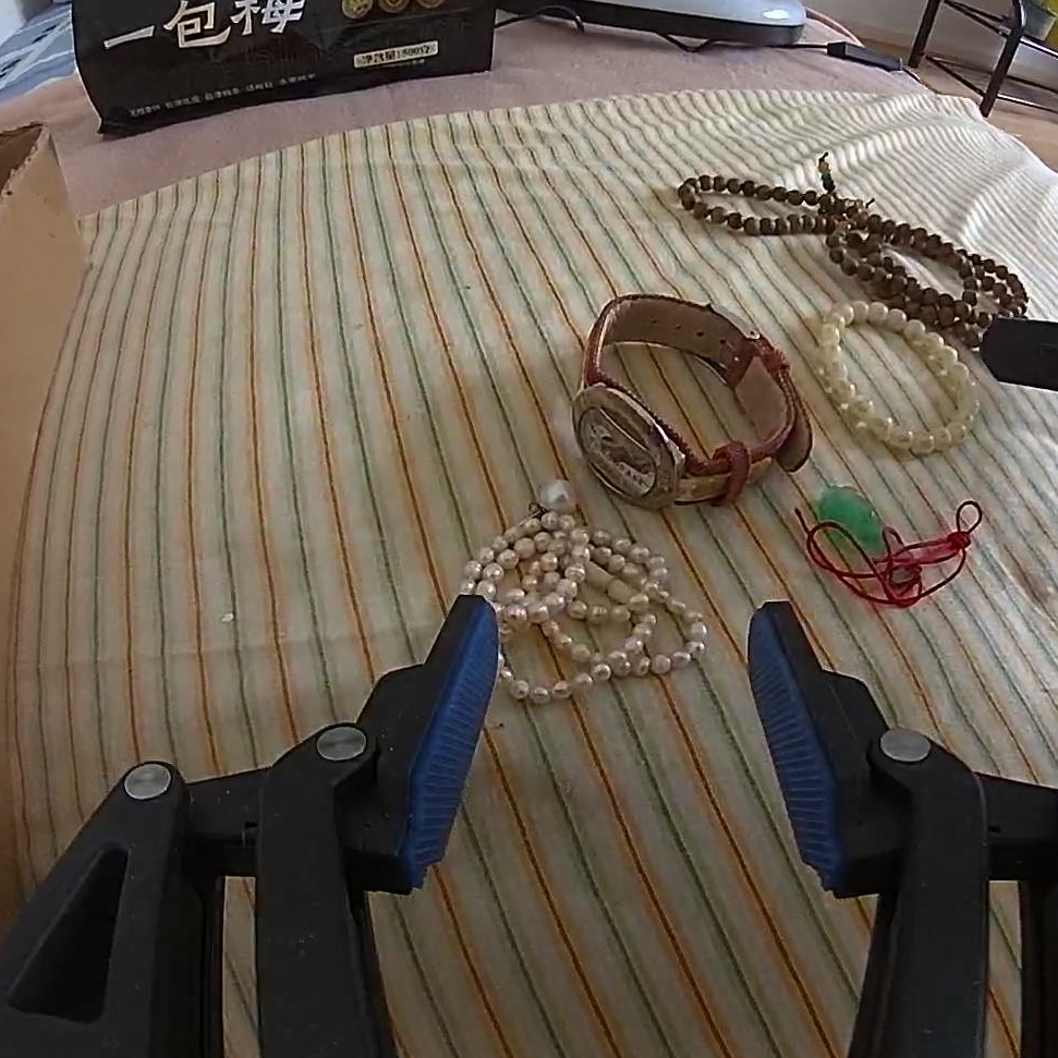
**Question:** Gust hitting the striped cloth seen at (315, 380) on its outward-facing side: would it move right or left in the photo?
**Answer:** Right

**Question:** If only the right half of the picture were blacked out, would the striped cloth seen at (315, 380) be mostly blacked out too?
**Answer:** No

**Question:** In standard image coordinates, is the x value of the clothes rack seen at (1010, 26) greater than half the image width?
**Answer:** Yes

